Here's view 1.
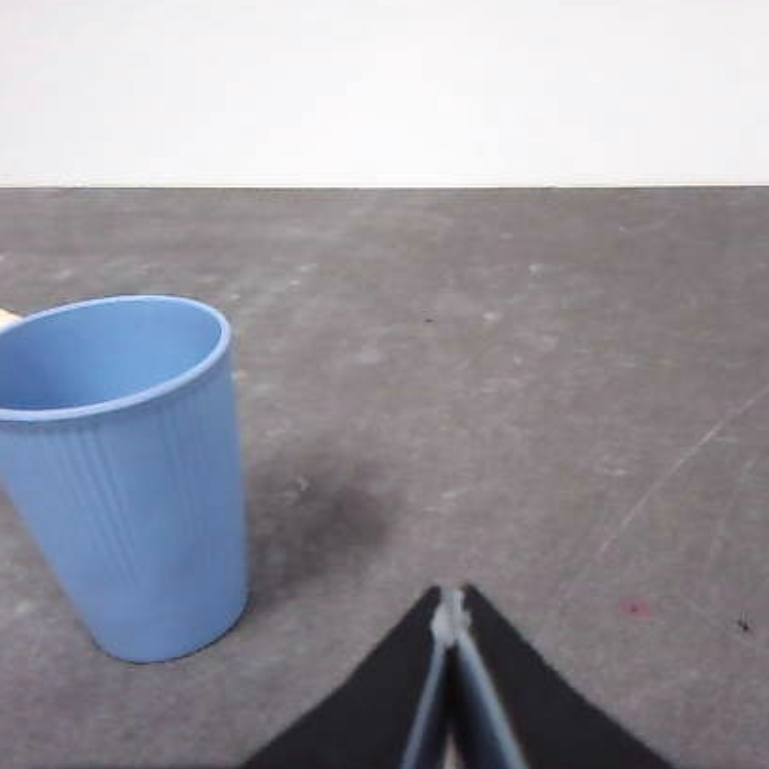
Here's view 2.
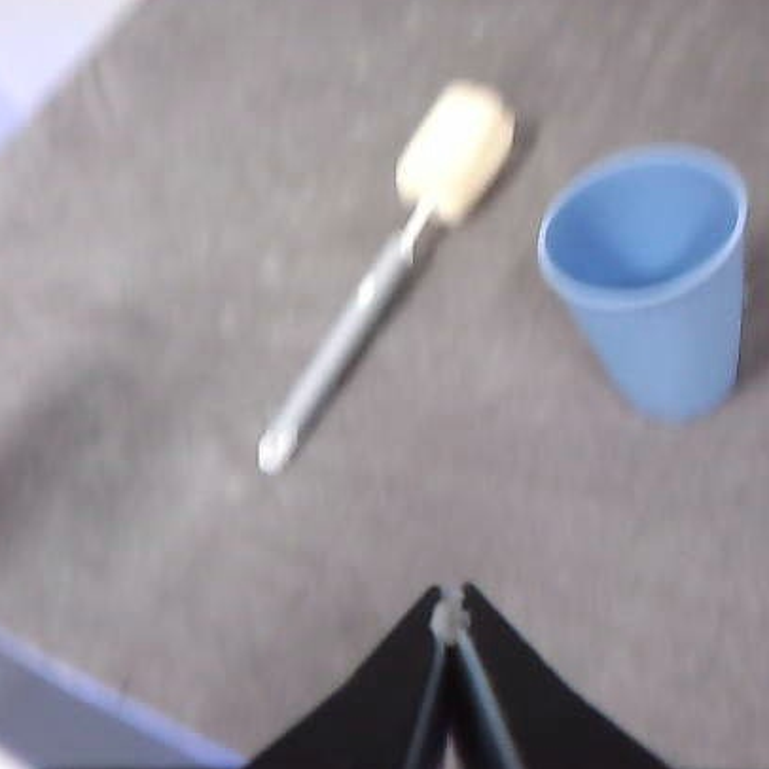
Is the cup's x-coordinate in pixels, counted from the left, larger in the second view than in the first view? Yes.
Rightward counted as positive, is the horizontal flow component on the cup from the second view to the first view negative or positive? Negative.
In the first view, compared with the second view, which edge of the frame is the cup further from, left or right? Right.
